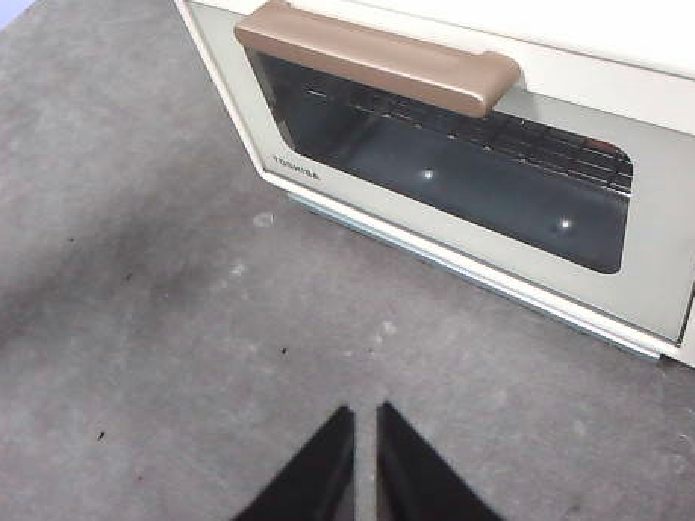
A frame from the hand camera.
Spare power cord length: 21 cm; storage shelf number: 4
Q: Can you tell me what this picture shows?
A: A white Toshiba toaster oven with a brownish handle sits on a mottled grey surface, with dark gripper fingers poking in at the bottom edge.
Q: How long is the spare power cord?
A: The spare power cord is 21 cm long.
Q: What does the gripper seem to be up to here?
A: It seems to be approaching the toaster oven, perhaps to open its door.
Q: Is the beige handle near 380,56 less than 200 mm out from the lens? Yes or no?
A: No
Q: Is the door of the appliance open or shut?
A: It's shut.
